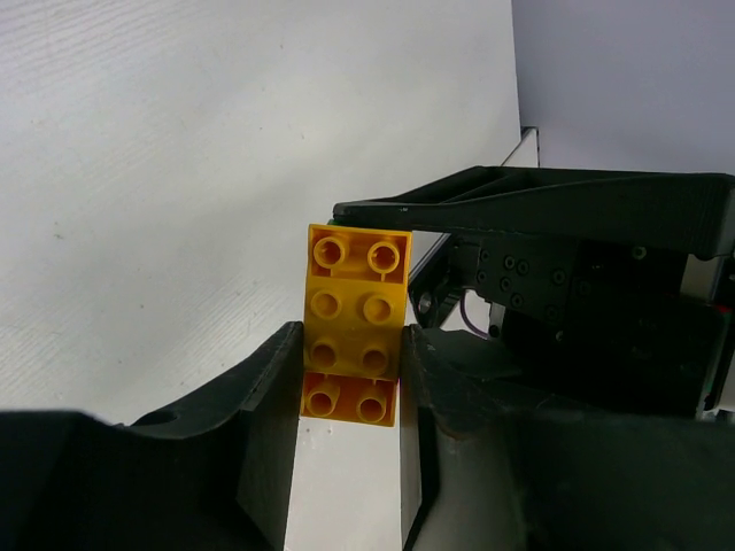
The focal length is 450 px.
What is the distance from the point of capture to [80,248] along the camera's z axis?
0.26m

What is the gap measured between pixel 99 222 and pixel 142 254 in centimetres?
3.4

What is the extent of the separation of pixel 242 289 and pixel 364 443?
0.30 m

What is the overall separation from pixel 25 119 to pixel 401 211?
20.8cm

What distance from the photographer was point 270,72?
331 mm

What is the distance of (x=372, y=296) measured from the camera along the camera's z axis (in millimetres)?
134

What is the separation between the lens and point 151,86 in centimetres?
26.9

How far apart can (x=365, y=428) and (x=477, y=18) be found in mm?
509

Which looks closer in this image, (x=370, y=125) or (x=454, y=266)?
(x=370, y=125)

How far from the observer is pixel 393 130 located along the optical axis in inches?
17.97

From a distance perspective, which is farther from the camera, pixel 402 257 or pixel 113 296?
pixel 113 296

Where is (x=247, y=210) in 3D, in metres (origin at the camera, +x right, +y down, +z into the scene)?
(-0.089, -0.055, 0.346)

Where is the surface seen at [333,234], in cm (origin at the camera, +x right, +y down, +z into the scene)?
(-0.9, -1.5, 13.7)

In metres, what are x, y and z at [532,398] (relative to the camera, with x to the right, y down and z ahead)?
(0.060, 0.041, 0.157)

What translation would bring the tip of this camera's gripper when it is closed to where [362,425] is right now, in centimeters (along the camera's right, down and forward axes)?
(0.5, 15.6, 39.6)

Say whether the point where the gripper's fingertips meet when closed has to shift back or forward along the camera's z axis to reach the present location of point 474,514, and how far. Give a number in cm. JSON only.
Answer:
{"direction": "back", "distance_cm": 9.6}

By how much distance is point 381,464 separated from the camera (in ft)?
2.00

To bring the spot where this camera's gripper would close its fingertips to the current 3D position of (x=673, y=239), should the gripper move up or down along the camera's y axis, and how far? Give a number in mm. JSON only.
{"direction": "up", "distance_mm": 30}

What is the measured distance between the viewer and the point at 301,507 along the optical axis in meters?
0.49

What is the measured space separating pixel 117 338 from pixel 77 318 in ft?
0.10

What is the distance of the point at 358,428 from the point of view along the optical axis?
53.9 centimetres

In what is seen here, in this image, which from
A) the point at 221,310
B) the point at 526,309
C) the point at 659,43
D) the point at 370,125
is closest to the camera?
the point at 526,309

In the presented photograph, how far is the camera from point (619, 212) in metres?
0.14

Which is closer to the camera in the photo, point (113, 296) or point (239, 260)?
point (113, 296)

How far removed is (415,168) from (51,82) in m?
0.35

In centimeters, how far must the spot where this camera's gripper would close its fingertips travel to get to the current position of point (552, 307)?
8.8

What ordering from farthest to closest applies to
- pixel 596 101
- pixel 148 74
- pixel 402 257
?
pixel 596 101
pixel 148 74
pixel 402 257
